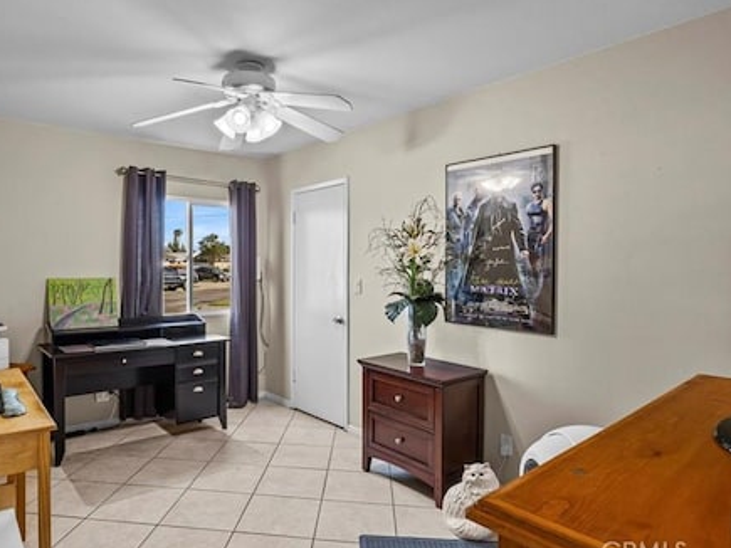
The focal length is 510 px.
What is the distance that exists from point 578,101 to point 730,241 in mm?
955

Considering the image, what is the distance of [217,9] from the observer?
199cm

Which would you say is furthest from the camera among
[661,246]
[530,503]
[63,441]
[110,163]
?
[110,163]

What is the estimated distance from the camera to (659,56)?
2.48m

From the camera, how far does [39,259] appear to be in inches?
141

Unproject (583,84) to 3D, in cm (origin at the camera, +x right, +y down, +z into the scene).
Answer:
(109, -96, 272)

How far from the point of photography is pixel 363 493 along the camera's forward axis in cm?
303

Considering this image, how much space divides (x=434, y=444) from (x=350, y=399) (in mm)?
1252

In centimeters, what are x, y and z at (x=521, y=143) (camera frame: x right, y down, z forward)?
(86, -73, 297)

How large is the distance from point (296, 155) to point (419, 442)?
2711 millimetres

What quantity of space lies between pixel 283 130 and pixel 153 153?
47.3 inches

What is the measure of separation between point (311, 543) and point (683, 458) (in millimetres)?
1864

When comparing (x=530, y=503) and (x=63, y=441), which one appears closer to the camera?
(x=530, y=503)

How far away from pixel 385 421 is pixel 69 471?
6.75ft

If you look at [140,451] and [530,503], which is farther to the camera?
[140,451]

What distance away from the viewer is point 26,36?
7.02ft

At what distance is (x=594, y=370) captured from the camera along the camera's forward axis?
2719 millimetres

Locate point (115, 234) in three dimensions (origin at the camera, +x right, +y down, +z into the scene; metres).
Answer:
(-2.06, -0.32, 3.92)

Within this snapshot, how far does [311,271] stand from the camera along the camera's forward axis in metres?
4.42

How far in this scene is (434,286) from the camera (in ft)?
11.2

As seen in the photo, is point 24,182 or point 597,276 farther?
point 24,182

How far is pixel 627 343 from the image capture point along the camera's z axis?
2608 mm

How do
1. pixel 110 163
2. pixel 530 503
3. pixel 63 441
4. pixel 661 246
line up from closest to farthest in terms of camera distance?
1. pixel 530 503
2. pixel 661 246
3. pixel 63 441
4. pixel 110 163
